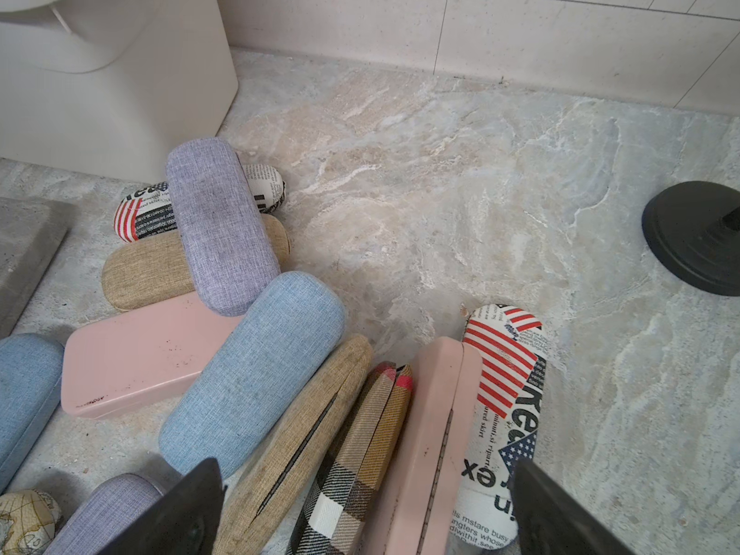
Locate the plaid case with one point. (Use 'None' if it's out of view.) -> (354,457)
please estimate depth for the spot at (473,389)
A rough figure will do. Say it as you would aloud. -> Nineteen centimetres.
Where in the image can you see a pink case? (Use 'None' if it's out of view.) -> (431,433)
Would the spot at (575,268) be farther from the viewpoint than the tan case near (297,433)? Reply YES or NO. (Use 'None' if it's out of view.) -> YES.
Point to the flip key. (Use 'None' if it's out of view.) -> None
